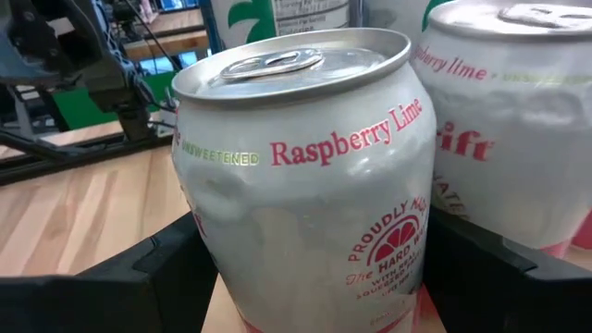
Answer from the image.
Question: camera to the surface at (182,227) distance pls
(in meters) Leave out the unit.
Answer: 0.081

Question: camera to the surface at (347,132) distance pls
(in meters) Leave out the unit.
Answer: 0.057

Question: camera to the surface at (473,297) distance pls
(in meters) Leave out the unit.
Answer: 0.073

Question: camera to the surface at (414,214) distance pls
(in meters) Leave out the unit.
Answer: 0.068

Question: camera to the surface at (437,76) distance pls
(in meters) Leave out the unit.
Answer: 0.086

Question: camera to the surface at (275,65) distance pls
(in meters) Leave out the unit.
Answer: 0.078

Question: How far is the surface at (347,132) from the surface at (437,76)? (in meters) Leave out the unit.
Answer: 0.047

Question: Next, the distance between the surface at (473,297) and the surface at (275,65). (in meters) Leave out the unit.
Answer: 0.076

